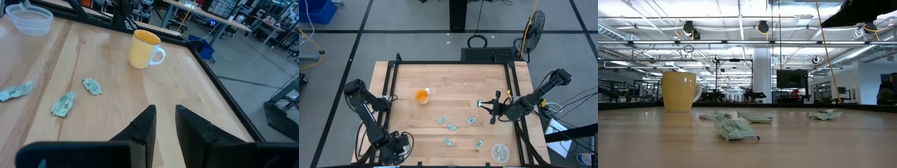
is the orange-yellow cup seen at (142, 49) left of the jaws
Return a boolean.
true
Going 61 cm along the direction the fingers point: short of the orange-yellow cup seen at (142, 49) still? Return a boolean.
false
